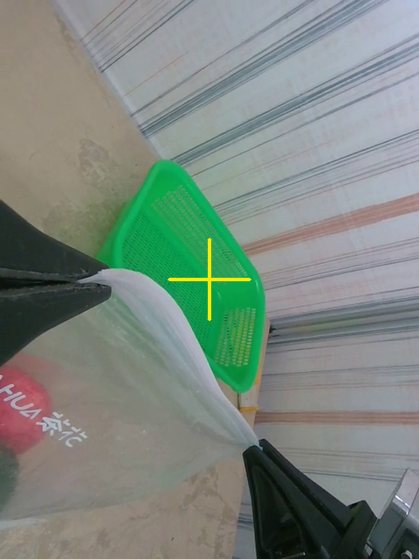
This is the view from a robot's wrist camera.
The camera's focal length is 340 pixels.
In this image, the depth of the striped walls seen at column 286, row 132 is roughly sixty-two centimetres.
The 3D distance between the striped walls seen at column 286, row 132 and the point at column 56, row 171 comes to forty centimetres.
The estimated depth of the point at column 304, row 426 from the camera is seventy-eight centimetres.
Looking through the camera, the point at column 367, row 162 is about sixty-two centimetres away.
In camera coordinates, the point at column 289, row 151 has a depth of sixty-four centimetres.
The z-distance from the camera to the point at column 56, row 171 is forty-seven centimetres.
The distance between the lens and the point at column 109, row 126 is fifty-eight centimetres.
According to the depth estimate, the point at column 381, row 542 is nineteen centimetres from the camera.
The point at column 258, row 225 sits seventy-eight centimetres from the camera.
